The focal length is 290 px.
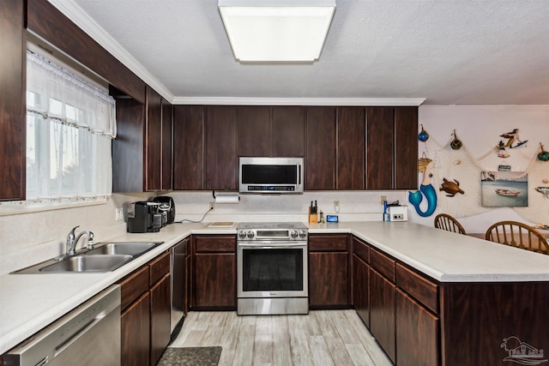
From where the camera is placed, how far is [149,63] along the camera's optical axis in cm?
238

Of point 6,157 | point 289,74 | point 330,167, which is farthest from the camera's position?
point 330,167

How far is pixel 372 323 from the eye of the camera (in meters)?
2.47

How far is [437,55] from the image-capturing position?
7.22 feet

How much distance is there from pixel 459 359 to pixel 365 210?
2240 millimetres

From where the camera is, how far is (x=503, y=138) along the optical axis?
364 centimetres

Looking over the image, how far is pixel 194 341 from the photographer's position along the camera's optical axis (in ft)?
8.17

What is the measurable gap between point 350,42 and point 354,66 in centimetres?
43

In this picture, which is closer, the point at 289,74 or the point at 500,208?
the point at 289,74

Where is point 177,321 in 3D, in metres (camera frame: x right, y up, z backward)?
(-0.87, -1.25, -2.61)

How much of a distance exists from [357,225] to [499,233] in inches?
69.4

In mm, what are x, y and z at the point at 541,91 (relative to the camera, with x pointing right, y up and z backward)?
(2821, 969, -3076)

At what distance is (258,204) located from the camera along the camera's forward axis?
3627mm

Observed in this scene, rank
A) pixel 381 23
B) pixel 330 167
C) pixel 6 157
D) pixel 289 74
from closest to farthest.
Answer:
1. pixel 6 157
2. pixel 381 23
3. pixel 289 74
4. pixel 330 167

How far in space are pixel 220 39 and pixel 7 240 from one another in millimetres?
1721

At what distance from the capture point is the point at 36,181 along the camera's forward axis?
176 centimetres

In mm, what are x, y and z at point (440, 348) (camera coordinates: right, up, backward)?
(872, -870, -1531)

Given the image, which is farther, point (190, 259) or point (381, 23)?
point (190, 259)

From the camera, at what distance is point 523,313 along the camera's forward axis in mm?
1494

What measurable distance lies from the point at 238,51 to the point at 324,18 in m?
0.64

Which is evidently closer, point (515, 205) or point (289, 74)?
point (289, 74)

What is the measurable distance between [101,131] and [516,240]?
4.23 metres

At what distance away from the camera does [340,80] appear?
273cm
